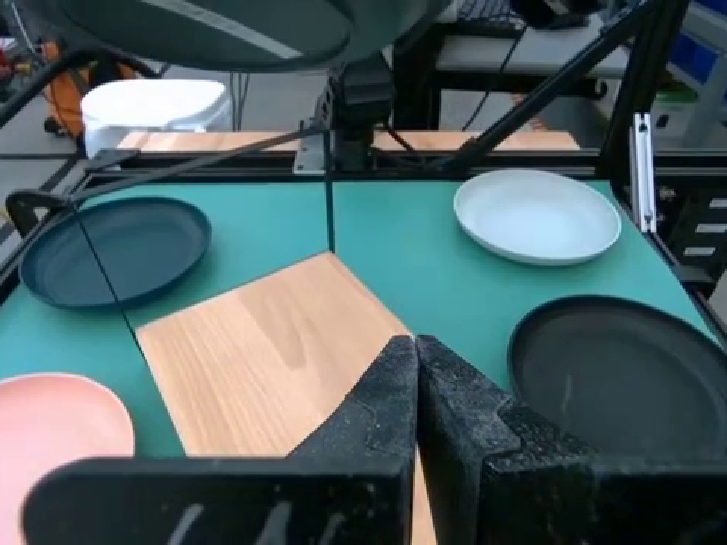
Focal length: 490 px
Q1. Depth reading at the point at (580, 280)?
(A) 10.3 inches
(B) 20.6 inches
A1. B

Q2. Along the viewing direction, how far away is the point at (474, 106)?
(A) 65.3 inches
(B) 114.1 inches
(C) 21.4 inches
(D) 37.4 inches
A2. D

Q3. The point at (127, 377) is how far from the camera?
(A) 17.1 inches
(B) 5.5 inches
(C) 9.7 inches
A3. A

